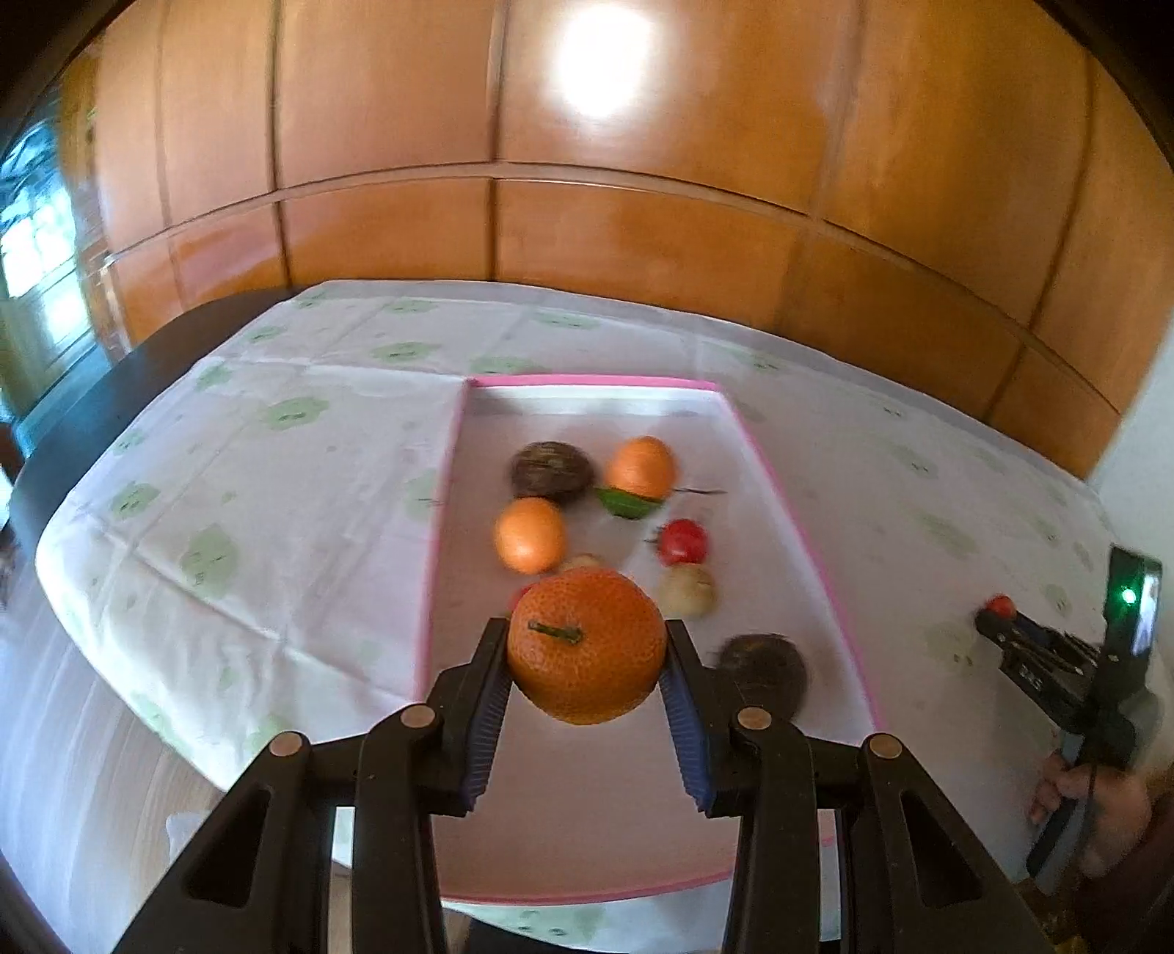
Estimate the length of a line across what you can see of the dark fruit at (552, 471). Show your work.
Real span ~ 4.7 cm
Opposite edges: (511, 464), (594, 479)
Span in the image = sqrt((594 - 511)**2 + (479 - 464)**2) = 84 px
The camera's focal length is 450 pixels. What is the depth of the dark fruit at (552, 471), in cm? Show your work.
Depth = focal length * real span / span in the image = 450 * 4.7 / 84 = 25.2 cm
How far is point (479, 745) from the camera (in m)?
0.07
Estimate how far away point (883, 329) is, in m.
0.46
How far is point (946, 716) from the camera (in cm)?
18.2
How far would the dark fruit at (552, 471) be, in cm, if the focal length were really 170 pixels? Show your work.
Depth = focal length * real span / span in the image = 170 * 4.7 / 84 = 9.5 cm
